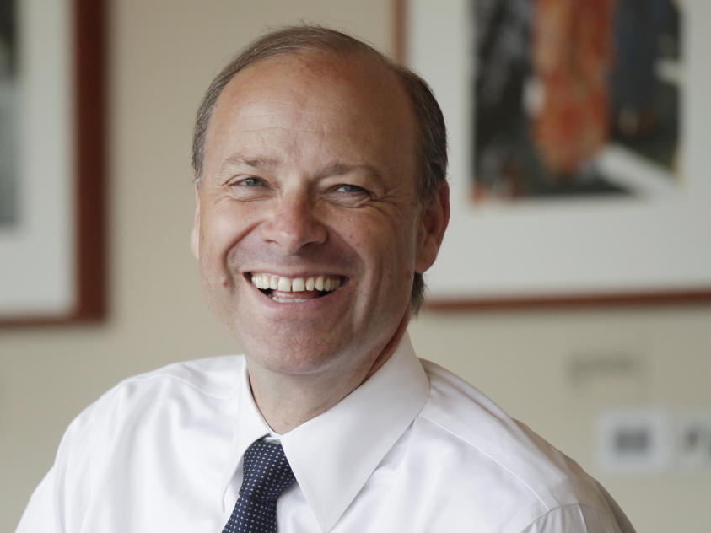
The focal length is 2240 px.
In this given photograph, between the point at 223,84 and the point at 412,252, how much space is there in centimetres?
35

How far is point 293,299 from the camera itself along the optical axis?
9.22ft

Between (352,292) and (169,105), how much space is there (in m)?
2.78

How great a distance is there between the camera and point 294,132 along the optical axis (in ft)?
8.98

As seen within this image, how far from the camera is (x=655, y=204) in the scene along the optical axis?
486cm

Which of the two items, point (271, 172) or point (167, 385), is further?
point (167, 385)

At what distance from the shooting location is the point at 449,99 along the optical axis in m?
5.07

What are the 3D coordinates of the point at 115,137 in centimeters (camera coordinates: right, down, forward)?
(-60, -32, 555)

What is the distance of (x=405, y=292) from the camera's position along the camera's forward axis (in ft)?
9.51

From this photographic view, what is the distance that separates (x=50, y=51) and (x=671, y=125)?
1.61m

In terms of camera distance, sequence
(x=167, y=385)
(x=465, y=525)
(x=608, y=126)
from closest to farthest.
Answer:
1. (x=465, y=525)
2. (x=167, y=385)
3. (x=608, y=126)

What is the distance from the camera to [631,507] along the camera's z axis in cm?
485

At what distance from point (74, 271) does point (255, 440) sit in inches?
101

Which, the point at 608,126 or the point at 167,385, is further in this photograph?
the point at 608,126

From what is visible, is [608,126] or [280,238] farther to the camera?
[608,126]

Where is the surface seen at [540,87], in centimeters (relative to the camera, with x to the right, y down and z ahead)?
(41, -40, 501)

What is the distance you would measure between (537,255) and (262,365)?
2197 millimetres

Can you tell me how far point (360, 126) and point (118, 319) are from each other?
2779mm

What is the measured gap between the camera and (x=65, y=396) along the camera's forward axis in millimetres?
5538

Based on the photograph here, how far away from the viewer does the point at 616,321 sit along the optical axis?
4896 mm

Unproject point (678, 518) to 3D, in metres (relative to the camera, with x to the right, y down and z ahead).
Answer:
(0.69, 0.54, 4.80)

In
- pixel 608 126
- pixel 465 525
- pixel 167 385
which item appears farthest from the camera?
pixel 608 126

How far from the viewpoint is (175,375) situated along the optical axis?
3452 millimetres
